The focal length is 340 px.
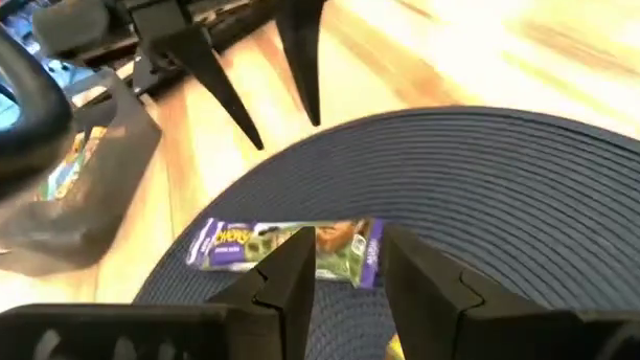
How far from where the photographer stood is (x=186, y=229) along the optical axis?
0.277 meters

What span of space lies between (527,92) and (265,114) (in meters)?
0.221

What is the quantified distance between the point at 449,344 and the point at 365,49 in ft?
1.017

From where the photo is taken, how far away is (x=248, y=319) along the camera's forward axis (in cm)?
3.9

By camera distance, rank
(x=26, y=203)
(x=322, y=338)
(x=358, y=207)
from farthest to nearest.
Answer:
(x=26, y=203)
(x=358, y=207)
(x=322, y=338)

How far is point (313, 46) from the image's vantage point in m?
0.192

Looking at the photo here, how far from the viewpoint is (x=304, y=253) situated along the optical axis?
8.3 centimetres

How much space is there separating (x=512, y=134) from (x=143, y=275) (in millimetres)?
288

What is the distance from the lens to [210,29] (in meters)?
0.458

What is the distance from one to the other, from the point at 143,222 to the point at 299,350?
285 mm

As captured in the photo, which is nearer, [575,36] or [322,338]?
[322,338]

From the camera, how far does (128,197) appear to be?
1.100ft

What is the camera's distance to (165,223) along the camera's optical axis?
0.297 metres

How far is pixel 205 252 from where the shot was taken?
9.41 inches

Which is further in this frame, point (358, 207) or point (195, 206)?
point (195, 206)

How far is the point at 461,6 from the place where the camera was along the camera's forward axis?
0.308 metres

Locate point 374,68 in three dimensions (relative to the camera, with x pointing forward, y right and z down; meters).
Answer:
(0.305, 0.049, -0.100)

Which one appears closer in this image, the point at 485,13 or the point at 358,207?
the point at 358,207

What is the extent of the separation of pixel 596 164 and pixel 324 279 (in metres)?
0.161

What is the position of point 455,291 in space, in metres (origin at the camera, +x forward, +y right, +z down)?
(0.064, 0.026, 0.021)

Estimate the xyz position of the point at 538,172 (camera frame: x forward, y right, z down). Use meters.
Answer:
(0.188, 0.122, -0.004)

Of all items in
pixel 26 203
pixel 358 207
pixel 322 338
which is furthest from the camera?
pixel 26 203

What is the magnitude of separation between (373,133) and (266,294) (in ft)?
0.687
